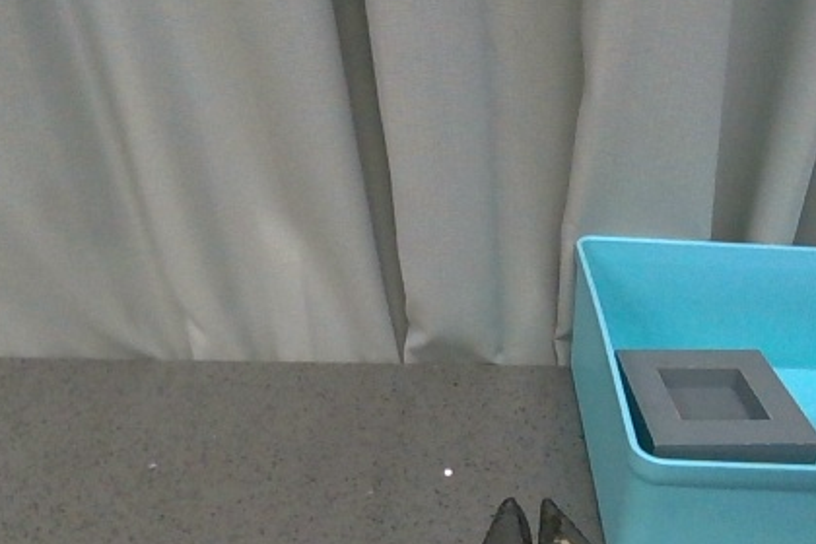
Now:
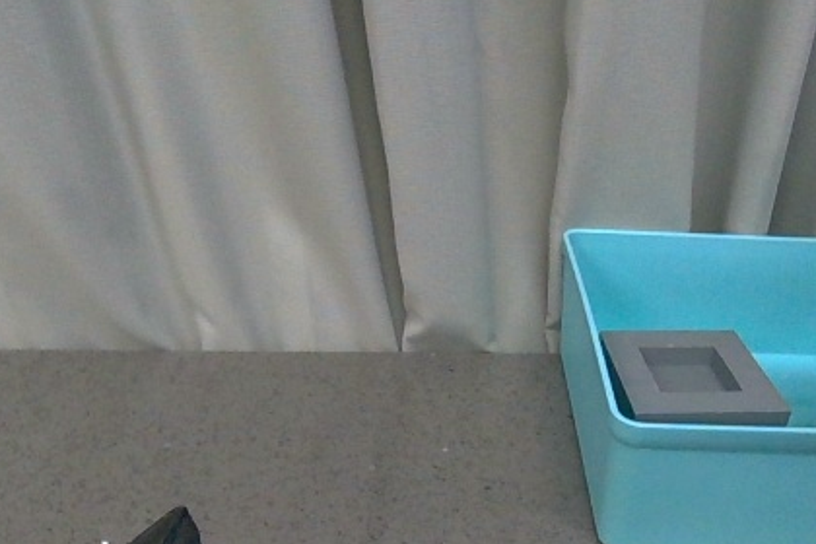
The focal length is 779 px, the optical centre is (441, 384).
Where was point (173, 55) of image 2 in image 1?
[161, 48]
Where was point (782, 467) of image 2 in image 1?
[814, 506]
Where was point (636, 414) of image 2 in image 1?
[656, 447]
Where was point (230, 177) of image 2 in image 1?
[222, 178]
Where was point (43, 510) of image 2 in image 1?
[18, 536]
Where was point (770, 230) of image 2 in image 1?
[796, 236]
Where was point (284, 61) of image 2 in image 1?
[279, 55]
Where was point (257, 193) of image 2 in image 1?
[251, 195]
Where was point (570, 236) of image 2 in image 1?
[583, 244]
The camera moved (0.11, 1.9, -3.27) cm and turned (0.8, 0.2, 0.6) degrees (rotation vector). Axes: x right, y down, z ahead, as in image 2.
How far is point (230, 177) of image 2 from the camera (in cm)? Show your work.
In image 1: (222, 178)
Lens distortion: small
Without the rotation = (222, 178) rotated by (-0.8, -0.2, -0.6) degrees = (218, 192)
Shift in y = 192 - 177 = 15 px
Pixels from centre = 192 - 384 = -192 px
Depth = (focal length * move down - pixels from centre * move ahead) / shift = (779 * 1.9 - (-192) * (-3.27)) / 15 = (1480.1 - 627.84) / 15 = 852.26 / 15 = 56.8 cm
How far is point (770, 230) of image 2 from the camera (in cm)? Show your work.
In image 1: (796, 236)
Lens distortion: small
Without the rotation = (796, 236) rotated by (-0.8, -0.2, -0.6) degrees = (790, 244)
Shift in x = 790 - 770 = 20 px
Pixels from centre = 790 - 441 = 349 px
Depth = (focal length * move right - pixels from centre * move ahead) / shift = (779 * 0.11 - 349 * (-3.27)) / 20 = (85.69 - (-1141.23)) / 20 = 1226.92 / 20 = 61.3 cm
